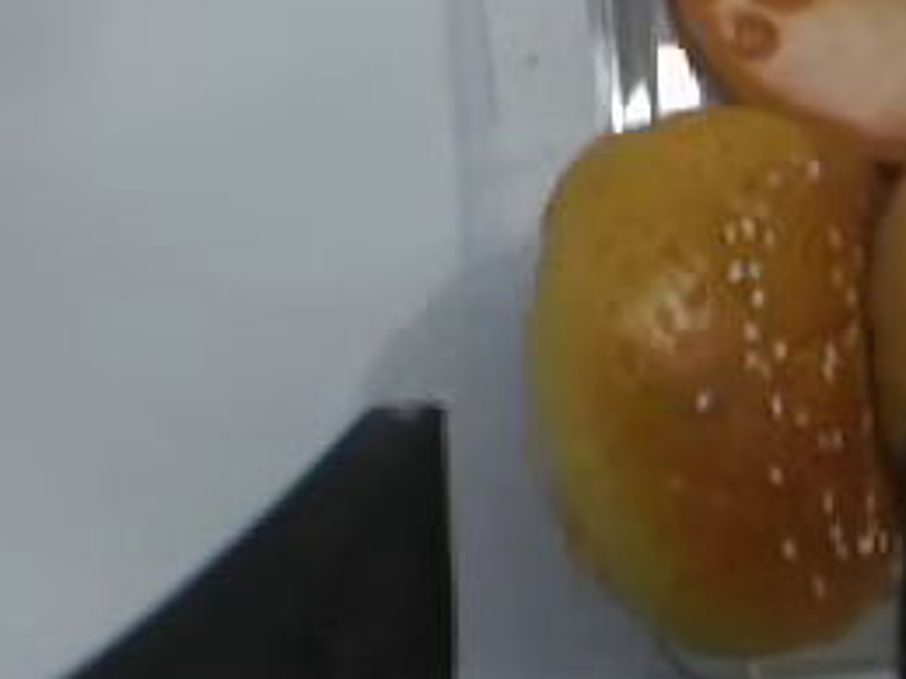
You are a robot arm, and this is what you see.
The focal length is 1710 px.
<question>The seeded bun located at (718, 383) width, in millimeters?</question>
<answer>approx. 53 mm</answer>
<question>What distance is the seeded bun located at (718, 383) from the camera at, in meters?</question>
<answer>approx. 0.251 m</answer>
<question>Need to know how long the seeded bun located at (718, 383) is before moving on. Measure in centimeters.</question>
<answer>approx. 8.4 cm</answer>
